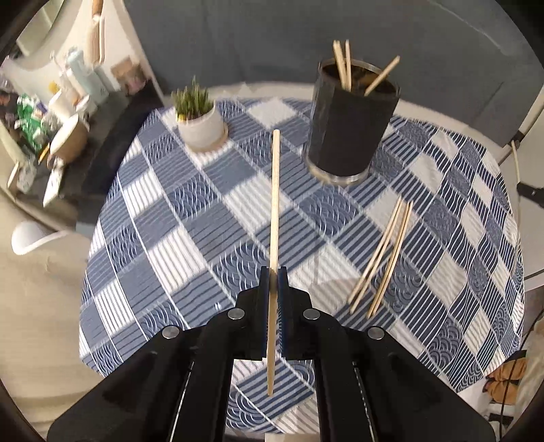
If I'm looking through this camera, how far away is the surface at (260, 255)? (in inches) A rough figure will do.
11

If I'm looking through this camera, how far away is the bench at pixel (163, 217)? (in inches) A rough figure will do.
12

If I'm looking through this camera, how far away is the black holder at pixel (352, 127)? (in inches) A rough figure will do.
8

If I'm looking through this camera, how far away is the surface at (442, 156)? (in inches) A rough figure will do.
13

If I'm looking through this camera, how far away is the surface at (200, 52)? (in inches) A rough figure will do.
13

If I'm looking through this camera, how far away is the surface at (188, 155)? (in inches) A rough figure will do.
14

